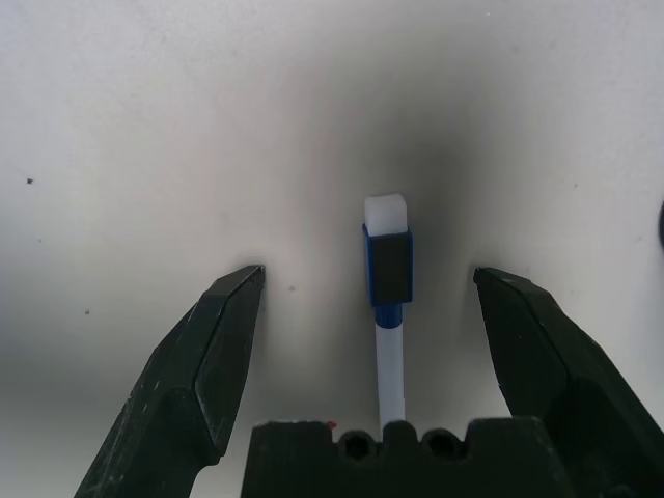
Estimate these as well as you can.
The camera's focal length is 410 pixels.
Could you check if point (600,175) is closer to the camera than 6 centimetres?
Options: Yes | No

No

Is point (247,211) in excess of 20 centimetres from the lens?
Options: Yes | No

No

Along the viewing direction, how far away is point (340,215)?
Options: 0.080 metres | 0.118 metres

0.118 metres

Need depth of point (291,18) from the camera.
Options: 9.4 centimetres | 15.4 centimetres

9.4 centimetres

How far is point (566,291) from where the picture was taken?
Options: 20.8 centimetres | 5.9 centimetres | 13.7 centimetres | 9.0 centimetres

13.7 centimetres

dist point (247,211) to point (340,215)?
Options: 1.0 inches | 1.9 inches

1.0 inches

